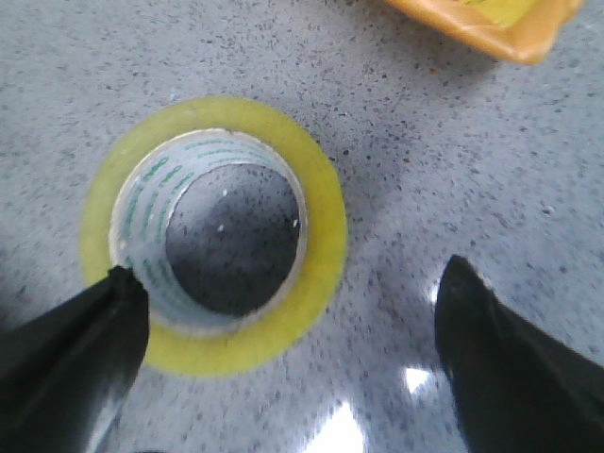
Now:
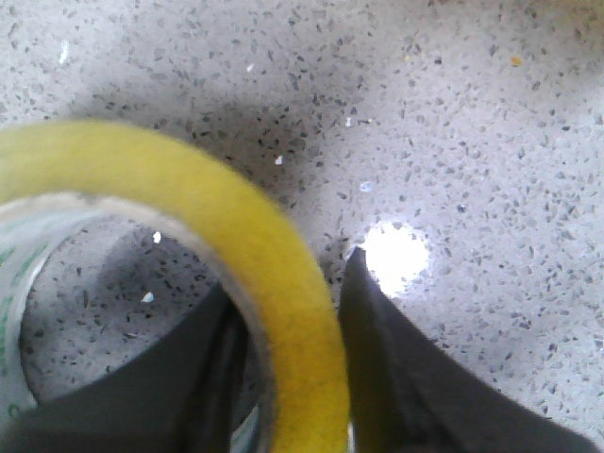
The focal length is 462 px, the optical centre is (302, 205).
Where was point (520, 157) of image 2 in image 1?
[439, 126]
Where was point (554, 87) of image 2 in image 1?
[457, 83]
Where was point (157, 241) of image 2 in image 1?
[224, 194]
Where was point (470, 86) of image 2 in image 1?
[404, 87]
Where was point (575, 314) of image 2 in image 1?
[484, 219]
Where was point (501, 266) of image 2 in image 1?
[433, 193]
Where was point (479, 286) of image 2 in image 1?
[420, 206]
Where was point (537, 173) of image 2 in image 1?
[451, 134]
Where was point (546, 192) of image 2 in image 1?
[458, 145]
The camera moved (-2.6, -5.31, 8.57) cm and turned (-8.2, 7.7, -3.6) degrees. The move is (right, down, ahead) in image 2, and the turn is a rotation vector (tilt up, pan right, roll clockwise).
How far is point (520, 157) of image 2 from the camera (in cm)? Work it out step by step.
Same point in image 1: (439, 126)
Lens distortion: small
Corrected for the turn = (439, 126) rotated by (8.2, -7.7, 3.6) degrees = (384, 66)
Shift in x = 384 - 520 = -136 px
Pixels from centre = 384 - 302 = 82 px
Depth = (focal length * move right - pixels from centre * move ahead) / shift = (462 * (-2.6) - 82 * 8.57) / (-136) = (-1201.2 - 702.74) / (-136) = -1903.94 / (-136) = 14.0 cm
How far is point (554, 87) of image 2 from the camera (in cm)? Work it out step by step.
Same point in image 1: (457, 83)
Lens distortion: small
Corrected for the turn = (457, 83) rotated by (8.2, -7.7, 3.6) degrees = (405, 23)
Shift in x = 405 - 554 = -149 px
Pixels from centre = 405 - 302 = 103 px
Depth = (focal length * move right - pixels from centre * move ahead) / shift = (462 * (-2.6) - 103 * 8.57) / (-149) = (-1201.2 - 882.71) / (-149) = -2083.91 / (-149) = 14.0 cm
